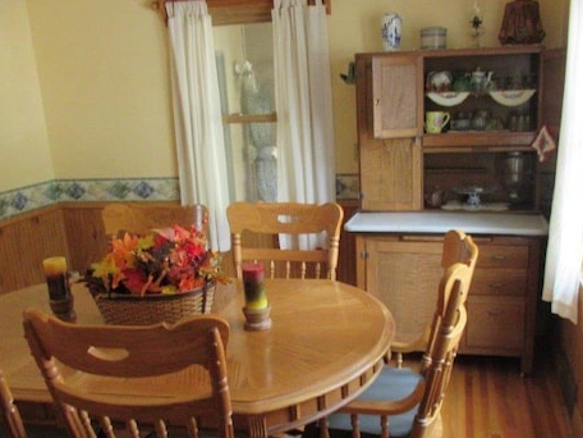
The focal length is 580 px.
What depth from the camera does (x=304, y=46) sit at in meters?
3.46

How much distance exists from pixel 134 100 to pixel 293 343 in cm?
276

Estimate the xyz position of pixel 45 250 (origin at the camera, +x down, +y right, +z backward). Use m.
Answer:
(0.22, -1.69, -4.10)

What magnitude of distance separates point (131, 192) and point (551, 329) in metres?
2.86

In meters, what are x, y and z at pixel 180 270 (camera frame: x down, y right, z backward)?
(0.16, -0.33, -1.74)

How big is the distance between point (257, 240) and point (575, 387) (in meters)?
2.14

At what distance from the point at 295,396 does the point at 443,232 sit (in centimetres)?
175

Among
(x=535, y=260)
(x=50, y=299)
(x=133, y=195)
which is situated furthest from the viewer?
(x=133, y=195)

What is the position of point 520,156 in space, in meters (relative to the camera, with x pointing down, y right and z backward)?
(-0.35, 1.31, -3.23)

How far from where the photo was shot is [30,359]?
1.73 metres

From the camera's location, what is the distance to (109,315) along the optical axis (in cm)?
180

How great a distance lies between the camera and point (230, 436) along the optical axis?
50.9 inches

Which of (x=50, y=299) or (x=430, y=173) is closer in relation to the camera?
(x=50, y=299)

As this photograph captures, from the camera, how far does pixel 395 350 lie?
6.48 feet

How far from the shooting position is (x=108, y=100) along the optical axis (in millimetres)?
4014

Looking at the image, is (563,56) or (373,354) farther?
(563,56)

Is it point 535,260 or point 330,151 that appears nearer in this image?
point 535,260

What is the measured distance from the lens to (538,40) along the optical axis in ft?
9.85

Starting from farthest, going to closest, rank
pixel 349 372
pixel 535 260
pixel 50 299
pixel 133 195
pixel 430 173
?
pixel 133 195 > pixel 430 173 > pixel 535 260 > pixel 50 299 > pixel 349 372

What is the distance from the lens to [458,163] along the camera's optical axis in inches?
134

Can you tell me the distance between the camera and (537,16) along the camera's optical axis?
300 cm

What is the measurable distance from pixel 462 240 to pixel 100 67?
3.02 meters

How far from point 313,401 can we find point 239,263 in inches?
46.9
